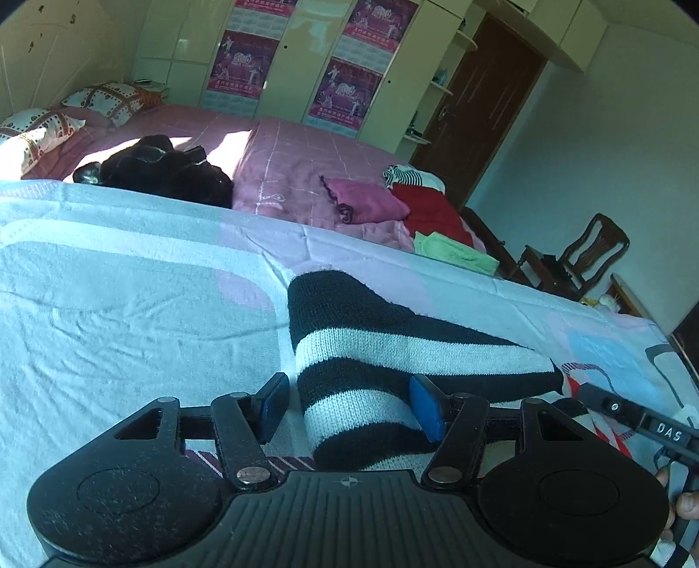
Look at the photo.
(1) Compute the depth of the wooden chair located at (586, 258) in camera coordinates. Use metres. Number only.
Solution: 1.95
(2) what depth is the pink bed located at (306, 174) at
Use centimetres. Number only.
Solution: 99
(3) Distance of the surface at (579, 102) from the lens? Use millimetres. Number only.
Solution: 1964
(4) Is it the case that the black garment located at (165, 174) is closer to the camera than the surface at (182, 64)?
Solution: yep
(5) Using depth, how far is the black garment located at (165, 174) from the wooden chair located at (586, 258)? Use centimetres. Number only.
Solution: 256
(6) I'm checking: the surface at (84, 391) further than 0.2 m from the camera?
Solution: nope
